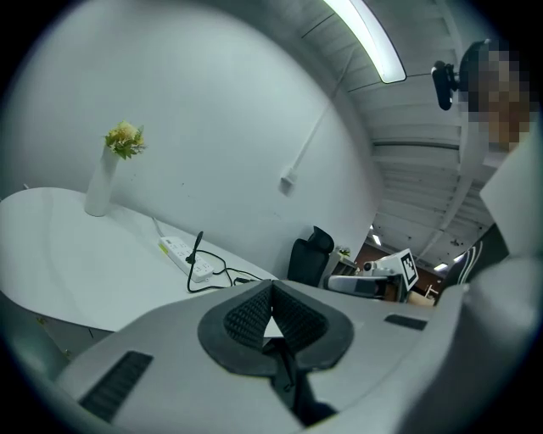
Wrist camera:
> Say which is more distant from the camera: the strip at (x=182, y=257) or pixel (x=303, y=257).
Pixel (x=303, y=257)
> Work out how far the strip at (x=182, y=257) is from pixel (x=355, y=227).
191 cm
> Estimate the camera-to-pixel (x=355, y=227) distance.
161 cm
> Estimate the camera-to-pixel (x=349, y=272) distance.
168 cm
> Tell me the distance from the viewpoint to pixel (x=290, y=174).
81 cm
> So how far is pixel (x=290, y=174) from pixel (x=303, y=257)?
62 cm
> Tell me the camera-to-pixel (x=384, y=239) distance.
385 cm
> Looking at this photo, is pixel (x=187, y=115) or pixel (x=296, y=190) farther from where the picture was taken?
Pixel (x=296, y=190)
